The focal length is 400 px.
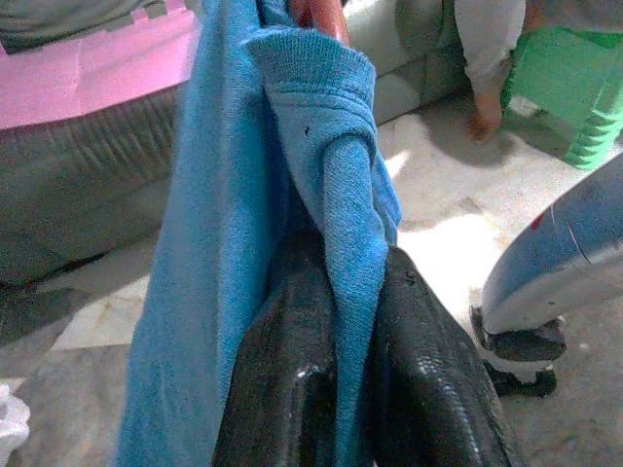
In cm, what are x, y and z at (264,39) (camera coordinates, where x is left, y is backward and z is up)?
(0.9, -7.3, 3.6)

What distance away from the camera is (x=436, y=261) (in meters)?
0.926

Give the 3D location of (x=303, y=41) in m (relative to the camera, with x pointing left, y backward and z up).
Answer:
(0.002, -0.070, 0.034)

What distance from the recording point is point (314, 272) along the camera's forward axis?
0.069 m

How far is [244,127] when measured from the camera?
0.297 feet

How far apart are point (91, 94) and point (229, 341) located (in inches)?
33.85

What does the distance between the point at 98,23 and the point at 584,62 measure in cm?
120.2

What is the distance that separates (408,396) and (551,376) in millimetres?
774

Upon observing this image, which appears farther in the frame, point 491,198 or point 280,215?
point 491,198

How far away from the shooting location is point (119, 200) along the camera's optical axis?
34.56 inches

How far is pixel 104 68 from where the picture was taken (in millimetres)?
829

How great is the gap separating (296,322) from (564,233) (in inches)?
14.12

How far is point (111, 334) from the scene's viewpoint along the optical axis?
36.35 inches

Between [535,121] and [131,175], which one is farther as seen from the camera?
[535,121]

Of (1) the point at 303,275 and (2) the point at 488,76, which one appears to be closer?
(1) the point at 303,275

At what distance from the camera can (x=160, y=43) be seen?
862 mm

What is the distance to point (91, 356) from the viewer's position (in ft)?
2.957

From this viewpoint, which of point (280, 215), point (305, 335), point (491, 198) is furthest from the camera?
point (491, 198)

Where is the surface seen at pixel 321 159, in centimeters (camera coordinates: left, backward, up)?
(-0.2, -7.5, 1.4)

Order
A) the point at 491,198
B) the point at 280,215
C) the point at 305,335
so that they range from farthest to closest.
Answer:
the point at 491,198 > the point at 280,215 > the point at 305,335

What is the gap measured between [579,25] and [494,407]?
3.550ft

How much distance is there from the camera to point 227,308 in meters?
0.081

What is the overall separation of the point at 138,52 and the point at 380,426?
0.979 m
